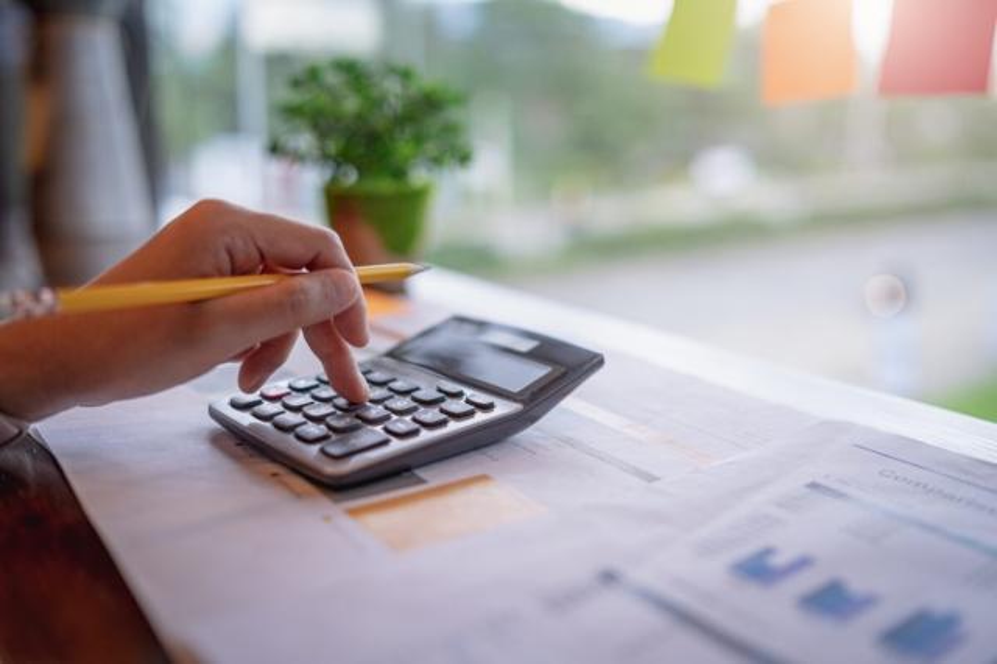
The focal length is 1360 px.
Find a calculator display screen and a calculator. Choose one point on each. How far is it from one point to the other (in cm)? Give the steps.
Calculator display screen: at (474, 362), depth ≈ 55.6 cm
Calculator: at (412, 401), depth ≈ 52.3 cm
Gap in the image plane ≈ 2.7 cm
Depth gap = 55.6 − 52.3 = 3.3 cm
Distance = √(gap in the image plane² + depth gap²) = √(2.7² + 3.3²) = 4.3 cm
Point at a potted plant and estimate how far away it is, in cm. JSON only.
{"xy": [373, 148], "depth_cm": 81.1}
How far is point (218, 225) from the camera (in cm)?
51.9
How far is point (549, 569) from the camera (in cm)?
41.5
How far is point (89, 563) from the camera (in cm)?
45.9
